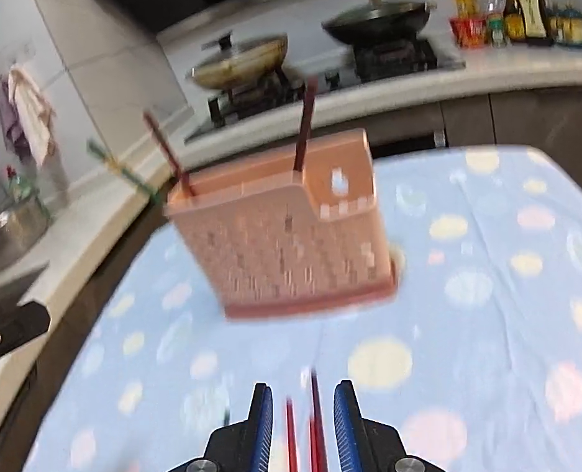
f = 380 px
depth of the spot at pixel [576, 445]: 0.174 m
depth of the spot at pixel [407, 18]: 0.853 m
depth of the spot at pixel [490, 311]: 0.298 m
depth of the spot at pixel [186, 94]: 1.425 m
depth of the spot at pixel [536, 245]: 0.344 m
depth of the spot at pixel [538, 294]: 0.292 m
